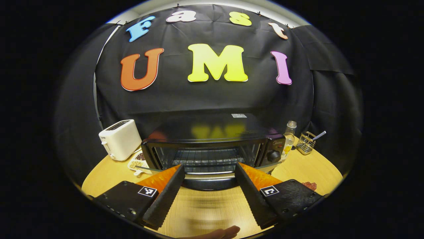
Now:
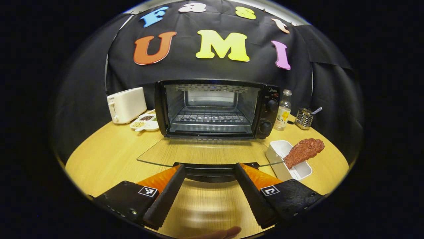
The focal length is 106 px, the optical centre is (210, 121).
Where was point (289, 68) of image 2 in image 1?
[290, 83]
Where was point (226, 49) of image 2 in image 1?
[221, 68]
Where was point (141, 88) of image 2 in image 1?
[132, 121]
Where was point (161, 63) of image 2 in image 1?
[150, 89]
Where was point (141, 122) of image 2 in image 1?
[138, 162]
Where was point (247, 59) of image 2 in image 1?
[246, 79]
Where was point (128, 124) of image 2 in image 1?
[126, 162]
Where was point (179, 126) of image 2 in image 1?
hidden
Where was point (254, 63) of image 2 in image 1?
[253, 82]
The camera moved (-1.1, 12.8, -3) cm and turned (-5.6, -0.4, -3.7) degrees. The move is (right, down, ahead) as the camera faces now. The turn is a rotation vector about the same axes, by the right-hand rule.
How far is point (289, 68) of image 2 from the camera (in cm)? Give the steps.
In image 1: (290, 83)
Lens distortion: too large to triangulate
Estimated depth ≈ 50.8 cm
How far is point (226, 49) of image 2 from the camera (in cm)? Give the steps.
In image 1: (221, 68)
Lens distortion: too large to triangulate
Estimated depth ≈ 48.1 cm
